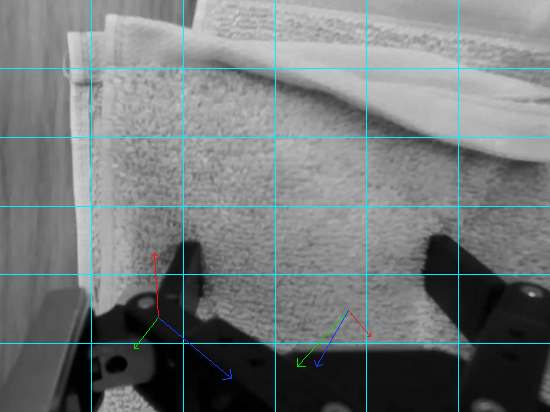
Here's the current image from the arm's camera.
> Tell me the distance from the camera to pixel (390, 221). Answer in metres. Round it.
Around 0.16 meters
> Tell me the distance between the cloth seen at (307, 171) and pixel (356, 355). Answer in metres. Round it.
Around 0.07 meters
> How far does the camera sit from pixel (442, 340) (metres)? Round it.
Around 0.17 meters
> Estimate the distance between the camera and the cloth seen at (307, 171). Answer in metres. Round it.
Around 0.15 meters
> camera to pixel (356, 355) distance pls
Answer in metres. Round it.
Around 0.10 meters
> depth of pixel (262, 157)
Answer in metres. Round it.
Around 0.15 meters
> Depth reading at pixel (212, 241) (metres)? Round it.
Around 0.16 meters
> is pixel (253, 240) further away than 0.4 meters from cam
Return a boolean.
False
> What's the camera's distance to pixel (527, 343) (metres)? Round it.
Around 0.09 meters
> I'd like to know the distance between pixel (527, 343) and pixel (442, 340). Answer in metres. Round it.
Around 0.08 meters
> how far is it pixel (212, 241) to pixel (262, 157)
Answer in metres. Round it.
Around 0.04 meters
